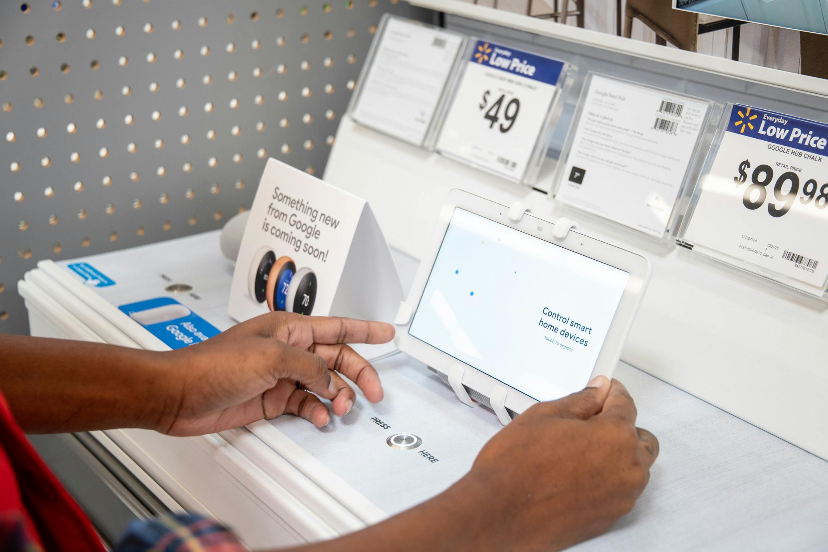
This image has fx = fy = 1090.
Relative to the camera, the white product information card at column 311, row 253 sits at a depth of 886 mm.
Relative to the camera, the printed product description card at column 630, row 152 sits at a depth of 909 mm.
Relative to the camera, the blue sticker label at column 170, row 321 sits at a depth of 922 mm.
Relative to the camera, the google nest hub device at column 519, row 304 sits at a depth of 811 mm.
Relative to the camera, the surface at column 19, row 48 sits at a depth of 955 mm.
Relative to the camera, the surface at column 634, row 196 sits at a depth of 902 mm.
